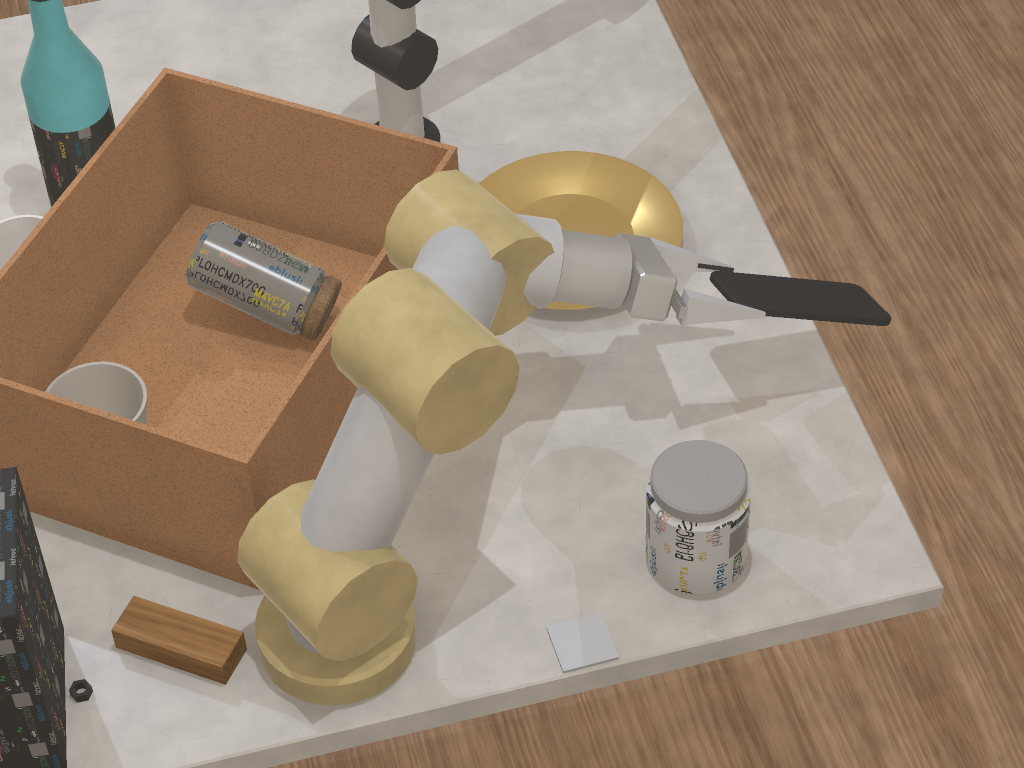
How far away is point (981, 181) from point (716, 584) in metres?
1.863

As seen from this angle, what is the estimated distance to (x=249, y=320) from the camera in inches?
87.01

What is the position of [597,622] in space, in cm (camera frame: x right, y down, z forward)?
(7.1, 19.8, 196.2)

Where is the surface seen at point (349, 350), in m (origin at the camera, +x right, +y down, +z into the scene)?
(-0.123, -0.025, 1.795)

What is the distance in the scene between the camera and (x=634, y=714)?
3035mm

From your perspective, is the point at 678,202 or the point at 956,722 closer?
the point at 678,202

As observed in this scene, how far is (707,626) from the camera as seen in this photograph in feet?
6.427

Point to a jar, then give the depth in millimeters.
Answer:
(262, 280), 2141 millimeters

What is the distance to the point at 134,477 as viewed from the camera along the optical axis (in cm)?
195.6

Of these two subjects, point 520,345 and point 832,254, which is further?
point 832,254

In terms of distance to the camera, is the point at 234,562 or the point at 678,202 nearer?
the point at 234,562

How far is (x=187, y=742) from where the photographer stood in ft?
6.233

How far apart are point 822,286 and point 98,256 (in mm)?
661

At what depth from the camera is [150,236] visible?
7.409 ft

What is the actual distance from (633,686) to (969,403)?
0.687 m

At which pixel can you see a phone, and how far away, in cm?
(801,298), 206.8 cm

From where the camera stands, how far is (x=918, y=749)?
2985 millimetres

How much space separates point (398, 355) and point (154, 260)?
0.577 meters

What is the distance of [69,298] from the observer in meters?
2.144
